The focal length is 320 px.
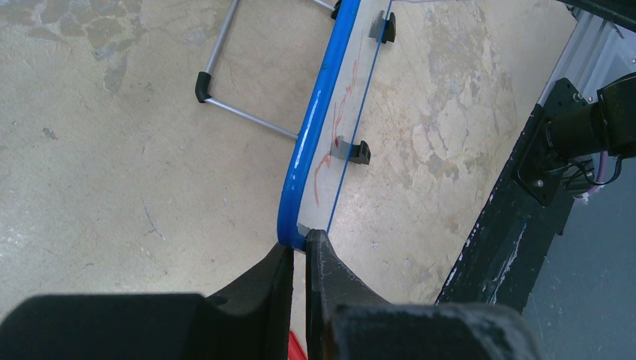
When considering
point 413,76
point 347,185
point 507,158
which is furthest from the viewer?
point 507,158

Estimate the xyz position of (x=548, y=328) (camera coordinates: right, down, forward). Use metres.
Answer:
(0.283, 0.183, 0.400)

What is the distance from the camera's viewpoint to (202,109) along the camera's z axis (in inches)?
11.10

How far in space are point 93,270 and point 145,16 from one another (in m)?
0.212

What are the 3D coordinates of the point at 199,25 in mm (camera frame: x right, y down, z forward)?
(-112, -143, 291)

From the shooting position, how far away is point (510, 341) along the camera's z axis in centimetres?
3.1

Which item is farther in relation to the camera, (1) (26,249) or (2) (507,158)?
(2) (507,158)

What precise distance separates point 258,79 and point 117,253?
189 mm

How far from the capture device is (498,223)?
39.4cm

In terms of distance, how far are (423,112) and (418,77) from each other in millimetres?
42

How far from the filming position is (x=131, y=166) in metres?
0.255

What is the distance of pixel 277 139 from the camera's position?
304 mm

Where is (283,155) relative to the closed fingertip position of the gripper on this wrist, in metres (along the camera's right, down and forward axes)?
(-0.030, -0.050, 0.156)

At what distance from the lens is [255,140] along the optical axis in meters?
0.296

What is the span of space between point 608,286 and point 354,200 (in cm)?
41.8

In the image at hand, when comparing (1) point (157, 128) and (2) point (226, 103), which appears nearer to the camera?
(1) point (157, 128)

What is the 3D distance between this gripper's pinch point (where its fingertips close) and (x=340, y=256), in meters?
0.173

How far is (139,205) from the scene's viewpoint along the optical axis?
0.254 meters

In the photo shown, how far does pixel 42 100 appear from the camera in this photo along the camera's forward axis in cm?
23.9

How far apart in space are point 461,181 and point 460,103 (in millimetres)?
99

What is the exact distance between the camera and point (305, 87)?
322 millimetres

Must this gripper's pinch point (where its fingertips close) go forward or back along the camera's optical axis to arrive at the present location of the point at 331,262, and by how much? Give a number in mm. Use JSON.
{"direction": "back", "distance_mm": 47}

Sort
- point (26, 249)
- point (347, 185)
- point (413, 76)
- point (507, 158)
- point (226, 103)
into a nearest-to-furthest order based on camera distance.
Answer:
point (26, 249) < point (226, 103) < point (347, 185) < point (413, 76) < point (507, 158)

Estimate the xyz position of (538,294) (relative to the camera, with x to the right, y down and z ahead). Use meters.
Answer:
(0.270, 0.140, 0.400)

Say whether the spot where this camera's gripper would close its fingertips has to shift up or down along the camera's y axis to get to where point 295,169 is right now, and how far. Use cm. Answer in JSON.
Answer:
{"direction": "up", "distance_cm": 2.8}

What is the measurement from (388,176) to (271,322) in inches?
11.93

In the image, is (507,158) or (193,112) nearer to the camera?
(193,112)
